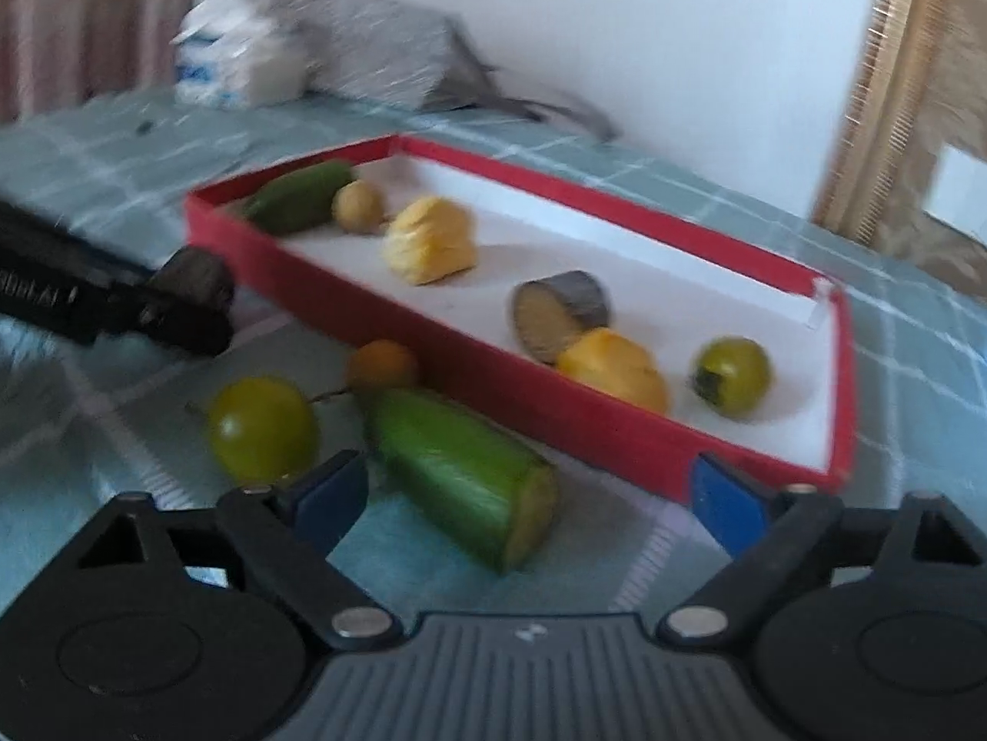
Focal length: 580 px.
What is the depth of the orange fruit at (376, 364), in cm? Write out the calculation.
Actual size ≈ 2.5 cm
Opposite edges: (347, 364), (418, 364)
Apparent size = 418 - 347 = 71 px
Distance = focal length * actual size / apparent size = 580 * 2.5 / 71 = 20.4 cm
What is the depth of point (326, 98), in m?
0.621
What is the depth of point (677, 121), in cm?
76.4
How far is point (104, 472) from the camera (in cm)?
14.3
